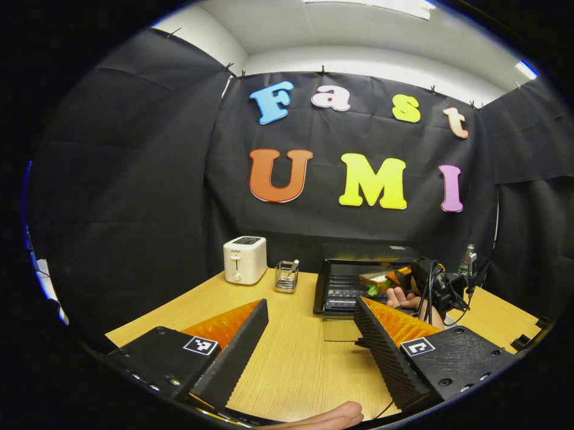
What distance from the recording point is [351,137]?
88.2 centimetres

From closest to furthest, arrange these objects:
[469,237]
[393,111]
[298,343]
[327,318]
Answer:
1. [298,343]
2. [327,318]
3. [469,237]
4. [393,111]

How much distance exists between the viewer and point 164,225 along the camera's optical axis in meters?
0.742

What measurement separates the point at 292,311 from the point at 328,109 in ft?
3.564

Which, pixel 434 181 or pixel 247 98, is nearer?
pixel 434 181

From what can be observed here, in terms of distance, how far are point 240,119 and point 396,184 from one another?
0.947m

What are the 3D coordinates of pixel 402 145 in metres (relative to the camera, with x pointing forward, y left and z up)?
(0.834, -0.610, 0.441)

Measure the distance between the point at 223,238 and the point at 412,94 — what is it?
5.042 ft

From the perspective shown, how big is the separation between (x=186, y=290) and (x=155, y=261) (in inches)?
9.95

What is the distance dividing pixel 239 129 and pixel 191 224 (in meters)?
0.620

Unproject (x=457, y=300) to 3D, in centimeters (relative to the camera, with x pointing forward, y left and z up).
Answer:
(18.9, -27.5, -16.3)

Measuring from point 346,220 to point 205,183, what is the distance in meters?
0.755

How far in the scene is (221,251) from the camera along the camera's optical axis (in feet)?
3.144

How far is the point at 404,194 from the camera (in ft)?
2.683

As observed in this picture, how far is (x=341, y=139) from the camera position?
2.917ft

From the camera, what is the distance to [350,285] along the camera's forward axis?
0.566 metres

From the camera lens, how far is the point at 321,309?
0.441m

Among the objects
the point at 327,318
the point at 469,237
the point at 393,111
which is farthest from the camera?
the point at 393,111

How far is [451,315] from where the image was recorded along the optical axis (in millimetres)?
322

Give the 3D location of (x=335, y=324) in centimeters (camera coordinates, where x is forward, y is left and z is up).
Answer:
(40.6, -11.5, -32.2)

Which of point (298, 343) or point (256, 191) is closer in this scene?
point (298, 343)

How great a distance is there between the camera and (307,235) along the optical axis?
0.876m

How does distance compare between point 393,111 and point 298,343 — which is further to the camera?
point 393,111
